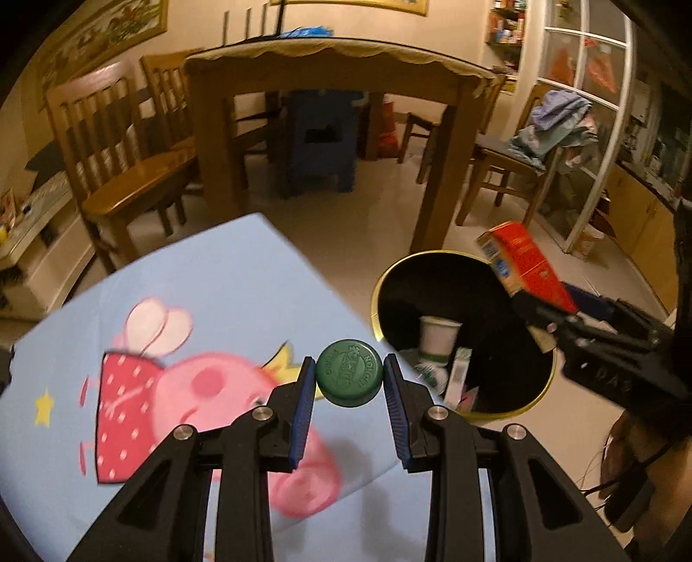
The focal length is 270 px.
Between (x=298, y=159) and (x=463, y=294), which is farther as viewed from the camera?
(x=298, y=159)

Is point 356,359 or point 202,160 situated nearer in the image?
point 356,359

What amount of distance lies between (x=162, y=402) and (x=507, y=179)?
6.098 ft

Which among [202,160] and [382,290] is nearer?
[382,290]

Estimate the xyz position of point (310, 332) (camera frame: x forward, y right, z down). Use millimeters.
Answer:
(219, -31, 28)

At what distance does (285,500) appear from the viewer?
12.4cm

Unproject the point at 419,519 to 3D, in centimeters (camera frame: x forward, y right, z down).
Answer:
(11.7, 4.5, 13.7)

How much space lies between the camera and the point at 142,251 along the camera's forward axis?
98.3 cm

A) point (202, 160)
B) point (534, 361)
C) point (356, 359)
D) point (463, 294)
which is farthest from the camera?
point (202, 160)

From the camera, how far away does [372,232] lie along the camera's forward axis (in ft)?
3.800

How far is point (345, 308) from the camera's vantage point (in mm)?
240

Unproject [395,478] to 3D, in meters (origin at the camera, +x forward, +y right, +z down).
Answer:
(0.139, 0.031, 0.115)

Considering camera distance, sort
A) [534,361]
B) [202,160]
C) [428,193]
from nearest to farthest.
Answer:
[534,361] < [202,160] < [428,193]

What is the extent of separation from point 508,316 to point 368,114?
1.781 metres

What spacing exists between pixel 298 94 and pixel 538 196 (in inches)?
51.86

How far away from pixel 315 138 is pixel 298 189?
11.51 inches

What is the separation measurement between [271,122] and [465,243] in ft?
3.534

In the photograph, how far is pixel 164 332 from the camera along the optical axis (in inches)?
7.83

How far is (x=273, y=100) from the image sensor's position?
1387mm

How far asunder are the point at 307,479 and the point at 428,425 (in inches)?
4.37

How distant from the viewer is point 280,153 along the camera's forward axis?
47.40 inches

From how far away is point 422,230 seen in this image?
921 millimetres

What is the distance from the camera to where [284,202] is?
1.307 metres
